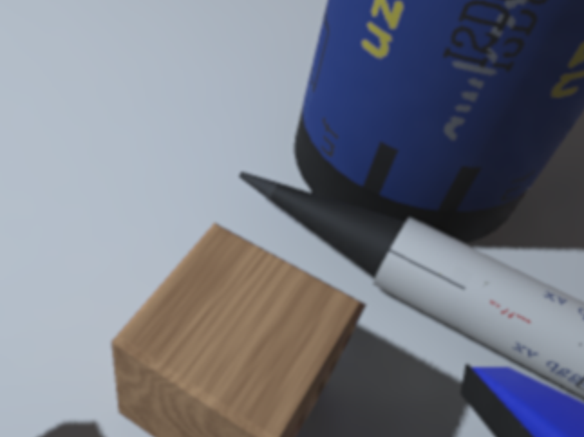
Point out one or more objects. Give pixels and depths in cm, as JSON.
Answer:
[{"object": "marker", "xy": [546, 331], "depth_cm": 14.4}, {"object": "cube", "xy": [232, 358], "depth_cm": 10.6}]

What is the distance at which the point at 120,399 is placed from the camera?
4.80 inches

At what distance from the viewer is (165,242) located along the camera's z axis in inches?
6.35

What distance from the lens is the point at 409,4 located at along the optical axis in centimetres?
13.0

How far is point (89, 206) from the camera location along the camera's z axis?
0.165m

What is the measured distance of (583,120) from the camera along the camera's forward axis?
0.739 feet

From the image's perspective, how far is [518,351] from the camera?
0.485 ft

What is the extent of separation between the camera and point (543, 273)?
0.582 ft

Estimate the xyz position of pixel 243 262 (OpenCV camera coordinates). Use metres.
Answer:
(-0.010, 0.009, 0.119)

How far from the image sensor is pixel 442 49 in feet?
0.435
